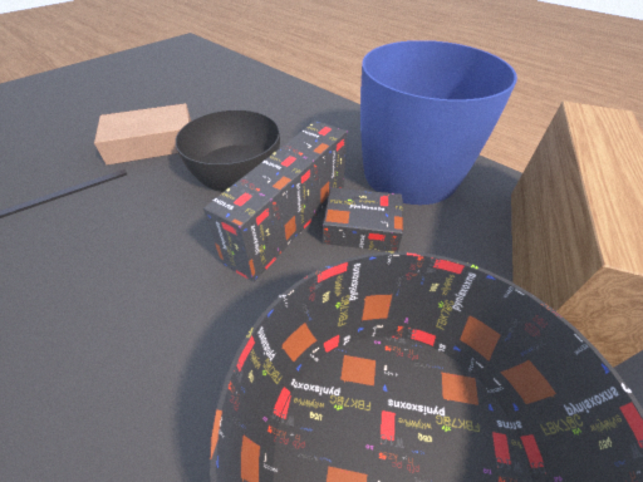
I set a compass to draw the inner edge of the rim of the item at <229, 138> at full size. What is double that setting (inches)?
4.3
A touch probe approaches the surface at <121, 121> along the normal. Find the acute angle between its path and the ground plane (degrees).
90
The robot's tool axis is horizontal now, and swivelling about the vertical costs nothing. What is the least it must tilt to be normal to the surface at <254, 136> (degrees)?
20
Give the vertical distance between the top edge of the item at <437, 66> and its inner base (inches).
4.7
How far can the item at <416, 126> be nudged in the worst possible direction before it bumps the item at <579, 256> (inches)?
1.7
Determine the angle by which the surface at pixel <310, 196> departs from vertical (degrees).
0
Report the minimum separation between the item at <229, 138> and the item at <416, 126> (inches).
3.5
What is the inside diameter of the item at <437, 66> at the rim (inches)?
5.2
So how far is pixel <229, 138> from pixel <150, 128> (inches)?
3.6
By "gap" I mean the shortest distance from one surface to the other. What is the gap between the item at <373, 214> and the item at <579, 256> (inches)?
4.0
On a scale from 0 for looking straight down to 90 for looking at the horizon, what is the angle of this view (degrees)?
42
